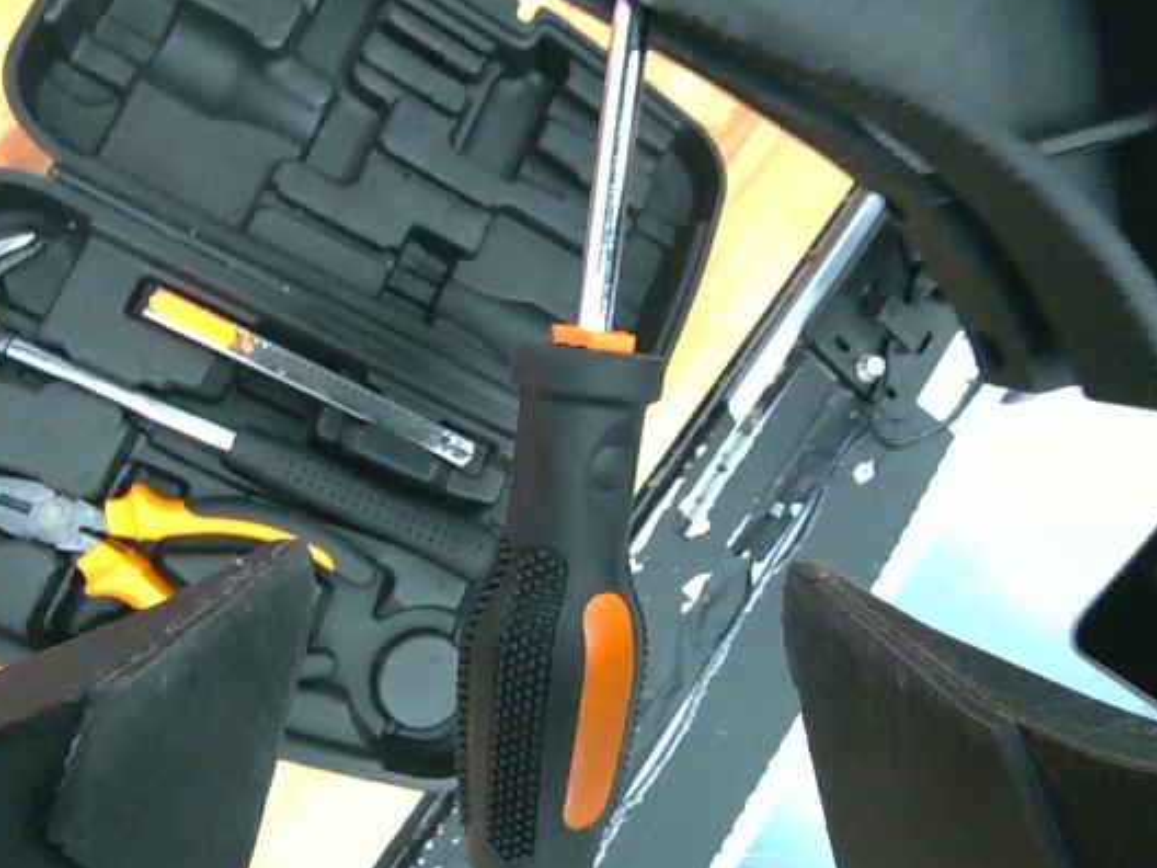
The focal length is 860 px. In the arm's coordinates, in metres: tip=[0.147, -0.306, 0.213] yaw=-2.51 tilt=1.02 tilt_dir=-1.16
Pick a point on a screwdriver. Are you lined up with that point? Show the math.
Screwdriver: at (551, 627)
Spot straight below the gripper: (543, 567)
Error right in the image: about -0.005 m
Error up in the image: about -0.009 m
Image right, in the arm's axes = (cos(yaw), sin(yaw)) = (cos(-2.51), sin(-2.51)) = (-0.807, -0.590)
Image up, in the arm's axes = (-sin(yaw), cos(yaw)) = (0.590, -0.807)
Move = error right * image right + error up * image up = -0.005 * (-0.807, -0.590) + (-0.009) * (0.590, -0.807) = (-0.001, 0.010) m
New position = tip + move = (0.147, -0.306) + (-0.001, 0.010) = (0.146, -0.296) m
Distance to move = sqrt((-0.001)^2 + 0.010^2) = 0.010 m
Lined up (within 0.02 m)? 0.010 < 0.02, so yes
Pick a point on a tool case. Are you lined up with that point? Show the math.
Tool case: at (312, 134)
Spot straight below the gripper: (543, 567)
Error right in the image: about -0.035 m
Error up in the image: about 0.159 m
Image right, in the arm's axes = (cos(yaw), sin(yaw)) = (cos(-2.51), sin(-2.51)) = (-0.807, -0.590)
Image up, in the arm's axes = (-sin(yaw), cos(yaw)) = (0.590, -0.807)
Move = error right * image right + error up * image up = -0.035 * (-0.807, -0.590) + 0.159 * (0.590, -0.807) = (0.122, -0.108) m
New position = tip + move = (0.147, -0.306) + (0.122, -0.108) = (0.269, -0.414) m
Distance to move = sqrt(0.122^2 + (-0.108)^2) = 0.163 m
Lined up (within 0.02 m)? 0.163 >= 0.02, so no
